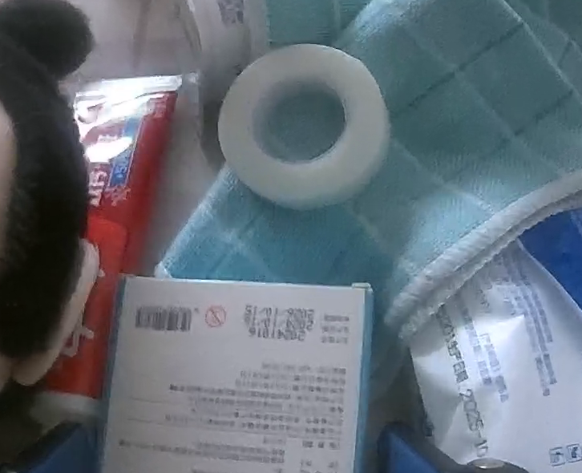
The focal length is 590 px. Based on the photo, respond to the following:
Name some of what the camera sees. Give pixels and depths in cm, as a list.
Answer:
- teal cloth (441, 81): 17.4 cm

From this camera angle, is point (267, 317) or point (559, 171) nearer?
point (267, 317)

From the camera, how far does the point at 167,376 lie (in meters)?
0.147

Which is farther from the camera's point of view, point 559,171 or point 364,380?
point 559,171

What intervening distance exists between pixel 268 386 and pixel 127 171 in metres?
0.094

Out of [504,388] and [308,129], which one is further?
[308,129]

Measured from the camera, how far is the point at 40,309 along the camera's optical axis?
0.394 ft

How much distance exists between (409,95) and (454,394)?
89 mm

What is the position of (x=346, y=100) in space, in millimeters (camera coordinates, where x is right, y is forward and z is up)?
(16, 166, 38)

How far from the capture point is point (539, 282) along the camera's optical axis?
14.7 centimetres

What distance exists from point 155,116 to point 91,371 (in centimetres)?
9.8

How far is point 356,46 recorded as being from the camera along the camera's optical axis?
0.176 metres

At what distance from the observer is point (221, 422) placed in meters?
0.140

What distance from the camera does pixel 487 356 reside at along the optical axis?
0.139 meters

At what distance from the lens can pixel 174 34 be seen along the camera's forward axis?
0.239m

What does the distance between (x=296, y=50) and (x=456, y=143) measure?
2.19 inches

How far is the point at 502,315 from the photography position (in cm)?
14.4

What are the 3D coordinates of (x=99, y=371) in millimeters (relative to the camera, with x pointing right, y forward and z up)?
(-53, 157, -37)
